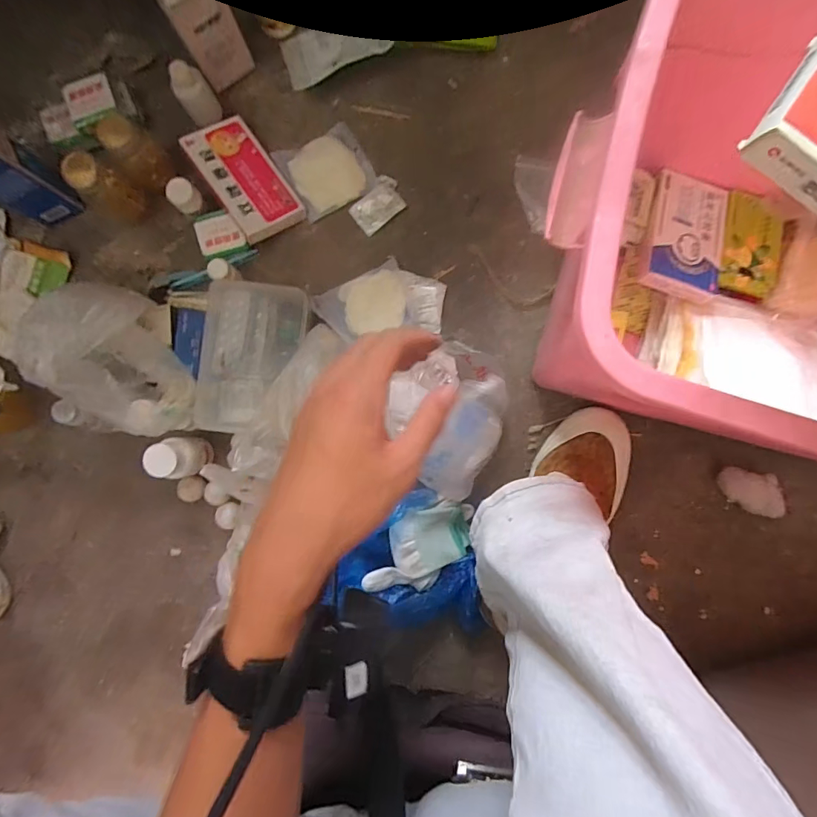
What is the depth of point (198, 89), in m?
0.513
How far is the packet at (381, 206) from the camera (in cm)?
55.4
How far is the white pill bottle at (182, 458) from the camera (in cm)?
50.9
